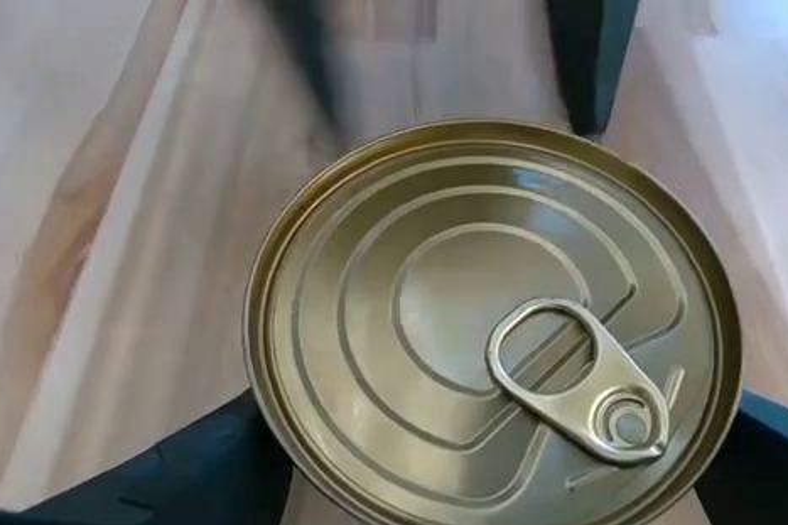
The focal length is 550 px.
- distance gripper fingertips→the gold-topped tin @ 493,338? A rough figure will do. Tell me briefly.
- 0.03 meters in a straight line.
